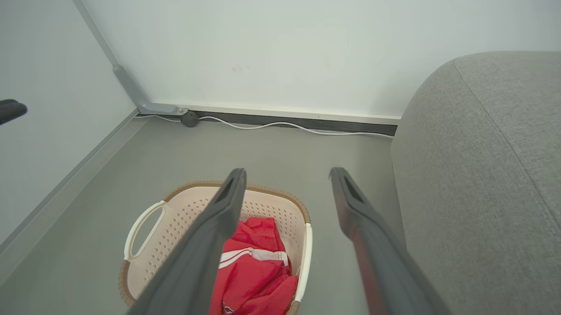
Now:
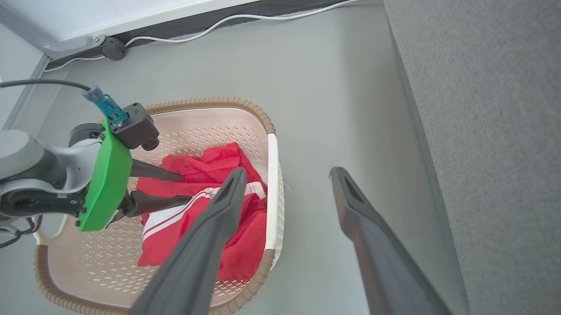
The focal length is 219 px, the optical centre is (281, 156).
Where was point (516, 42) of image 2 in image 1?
[446, 216]
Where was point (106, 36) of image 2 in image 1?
[188, 110]
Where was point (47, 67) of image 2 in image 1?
[135, 116]
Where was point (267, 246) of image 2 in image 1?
[296, 299]
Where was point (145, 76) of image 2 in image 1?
[208, 146]
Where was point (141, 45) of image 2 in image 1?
[210, 121]
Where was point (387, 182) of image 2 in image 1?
hidden
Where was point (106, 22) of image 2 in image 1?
[192, 102]
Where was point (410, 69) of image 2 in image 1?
[401, 202]
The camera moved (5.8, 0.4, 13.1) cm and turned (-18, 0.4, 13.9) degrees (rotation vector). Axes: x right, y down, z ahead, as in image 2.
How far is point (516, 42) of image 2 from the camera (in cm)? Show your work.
Same point in image 1: (446, 216)
Lens distortion: too large to triangulate
Estimated depth ≈ 10.4 cm
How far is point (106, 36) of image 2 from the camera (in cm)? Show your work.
Same point in image 1: (188, 110)
Lens distortion: too large to triangulate
Estimated depth ≈ 49.8 cm
